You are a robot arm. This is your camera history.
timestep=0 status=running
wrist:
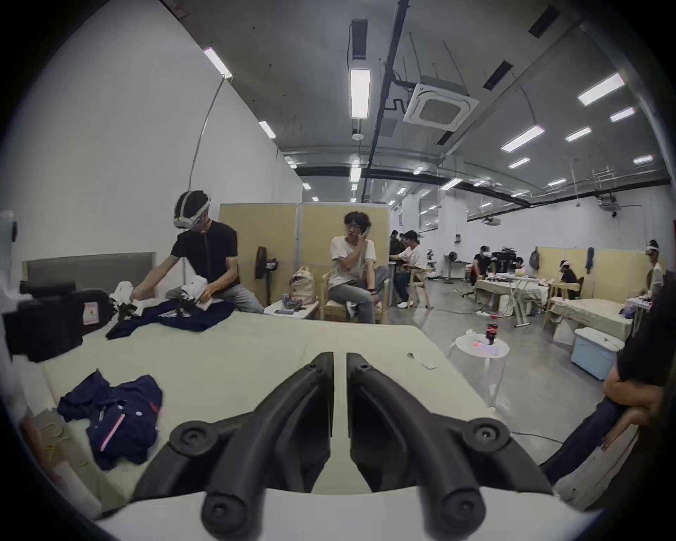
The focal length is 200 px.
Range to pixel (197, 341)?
~0.71 m.
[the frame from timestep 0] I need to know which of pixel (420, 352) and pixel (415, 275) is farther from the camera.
Pixel (415, 275).
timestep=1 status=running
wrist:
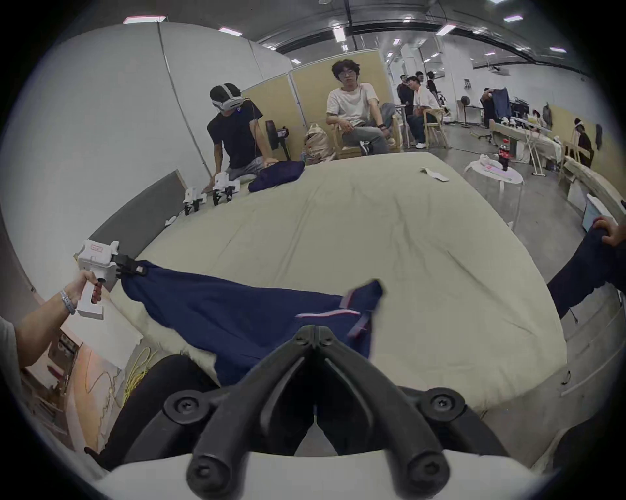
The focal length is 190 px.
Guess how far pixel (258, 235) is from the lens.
~0.58 m.
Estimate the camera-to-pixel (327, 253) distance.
~0.42 m.
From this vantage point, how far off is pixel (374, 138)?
~1.18 m.
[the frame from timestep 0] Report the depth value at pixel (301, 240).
~2.17 m.
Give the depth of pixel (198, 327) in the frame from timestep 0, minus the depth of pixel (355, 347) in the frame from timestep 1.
0.59 m.
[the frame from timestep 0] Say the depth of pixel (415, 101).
~2.23 m.
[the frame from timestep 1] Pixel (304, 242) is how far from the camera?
~0.48 m.
